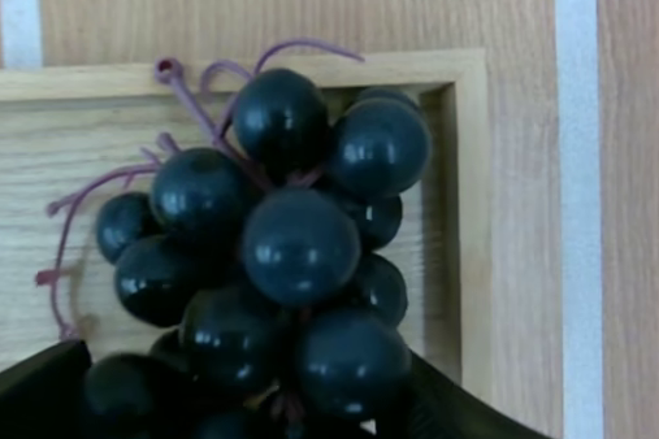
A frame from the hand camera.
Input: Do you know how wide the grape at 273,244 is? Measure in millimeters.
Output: 20 mm
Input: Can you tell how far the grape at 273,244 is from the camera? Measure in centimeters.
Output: 8.0 cm
